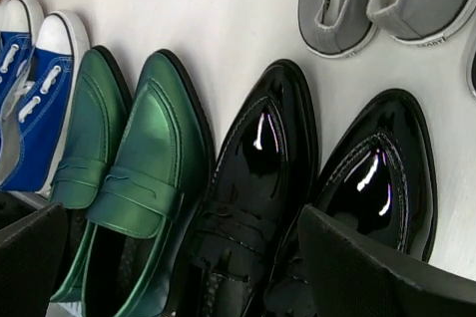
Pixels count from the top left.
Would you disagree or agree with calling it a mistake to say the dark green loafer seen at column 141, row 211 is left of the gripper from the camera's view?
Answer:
disagree
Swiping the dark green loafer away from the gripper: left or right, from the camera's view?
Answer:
left
